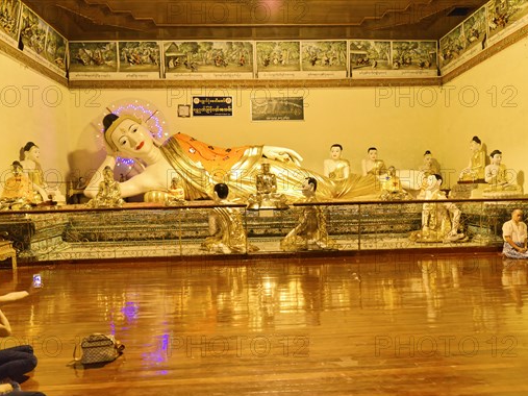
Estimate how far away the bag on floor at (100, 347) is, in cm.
266.6
